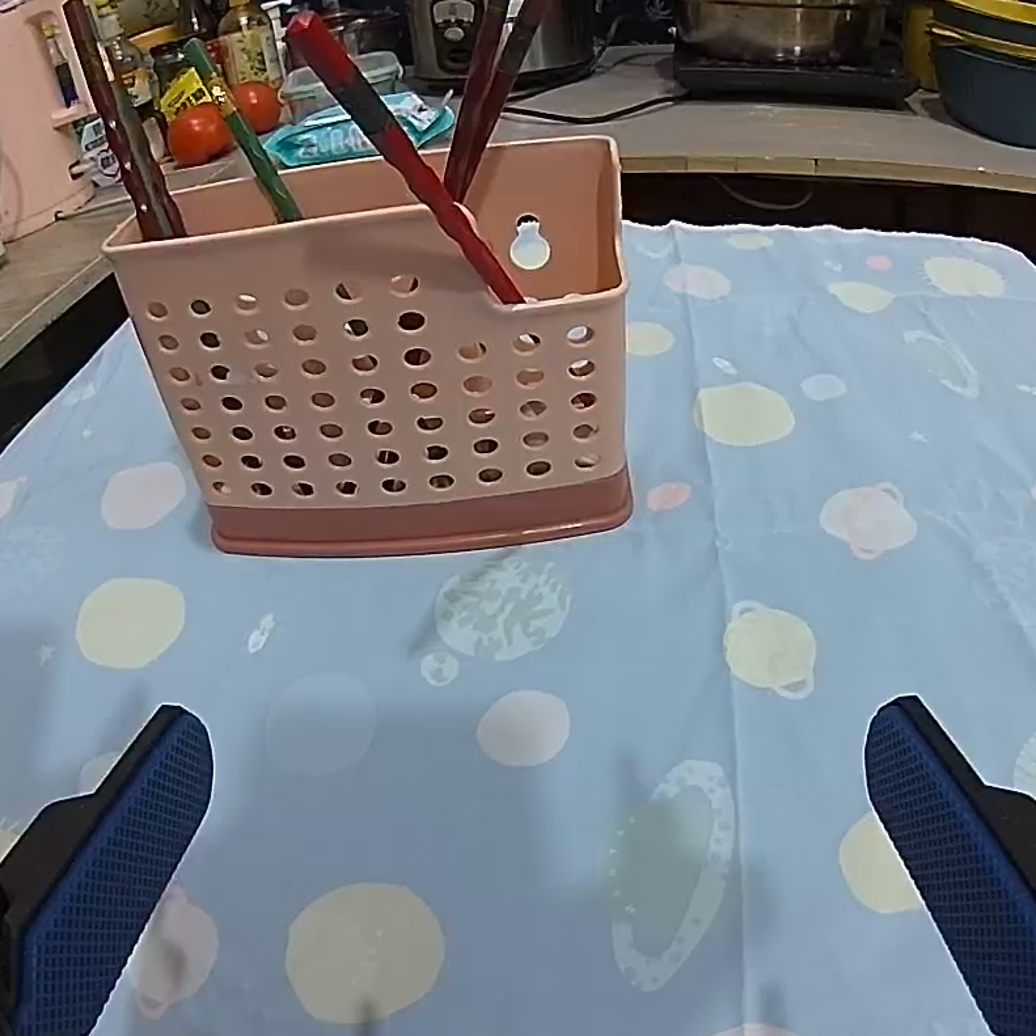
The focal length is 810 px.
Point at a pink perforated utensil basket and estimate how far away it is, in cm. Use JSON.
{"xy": [350, 390], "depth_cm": 28.6}
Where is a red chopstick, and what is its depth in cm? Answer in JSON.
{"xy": [313, 41], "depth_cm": 16.0}
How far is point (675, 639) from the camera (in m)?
0.28
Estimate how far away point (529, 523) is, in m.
0.33
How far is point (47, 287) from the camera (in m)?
0.53
